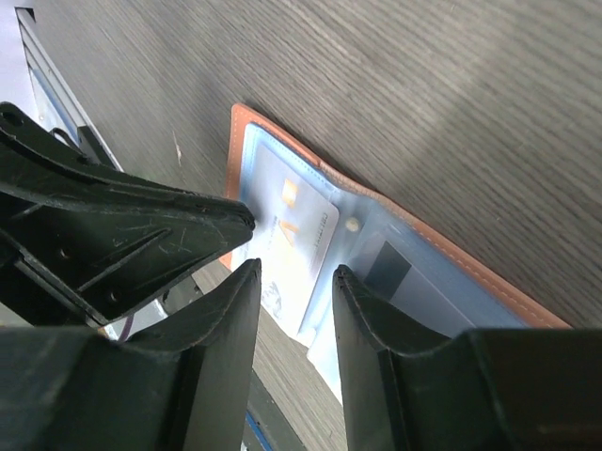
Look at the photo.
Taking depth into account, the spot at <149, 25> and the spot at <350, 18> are 15.8 cm apart.
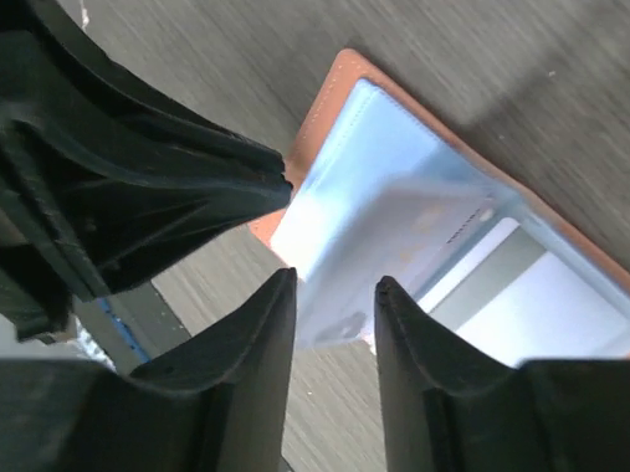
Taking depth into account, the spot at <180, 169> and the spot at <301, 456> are 21.2 cm apart.
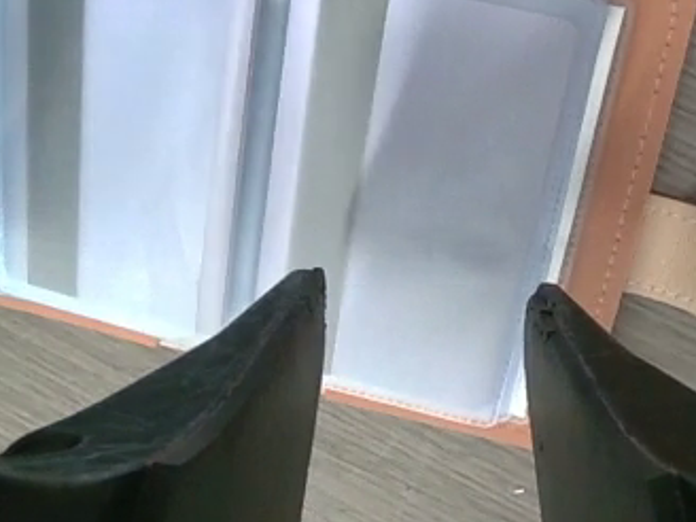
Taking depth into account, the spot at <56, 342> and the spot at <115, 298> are 3.2 cm apart.
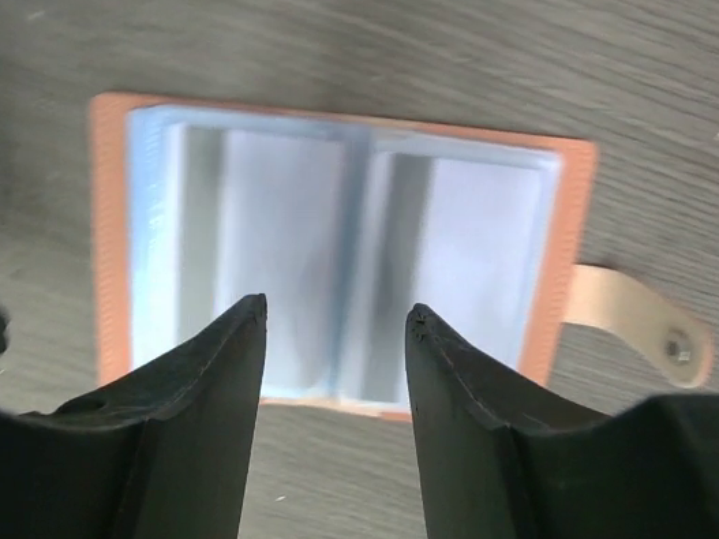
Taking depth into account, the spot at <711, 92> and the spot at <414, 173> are 9.6 cm apart.
